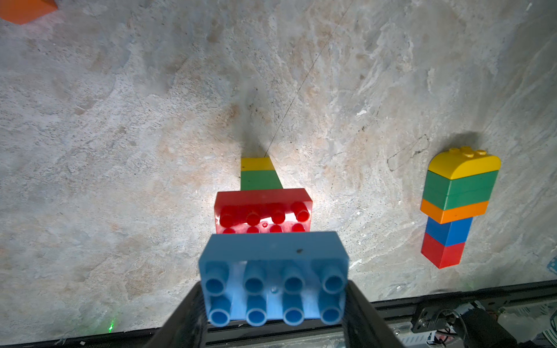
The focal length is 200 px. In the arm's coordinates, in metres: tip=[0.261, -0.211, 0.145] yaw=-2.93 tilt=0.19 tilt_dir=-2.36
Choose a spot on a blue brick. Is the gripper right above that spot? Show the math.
Blue brick: at (272, 250)
Going straight down, the gripper lands at: (275, 288)
Gap right in the picture ~ -0.001 m
Gap up in the picture ~ 0.023 m
Picture right, in the arm's axes = (cos(yaw), sin(yaw)) = (cos(-2.93), sin(-2.93)) = (-0.978, -0.210)
Picture up, in the arm's axes = (-sin(yaw), cos(yaw)) = (0.210, -0.978)
Move = gap right * picture right + gap up * picture up = -0.001 * (-0.978, -0.210) + 0.023 * (0.210, -0.978) = (0.006, -0.022) m
New position = tip + move = (0.261, -0.211) + (0.006, -0.022) = (0.267, -0.233) m
Length of the move = sqrt(0.006**2 + (-0.022)**2) = 0.023 m
Lined up (within 0.02 m)? 0.023 >= 0.02, so no
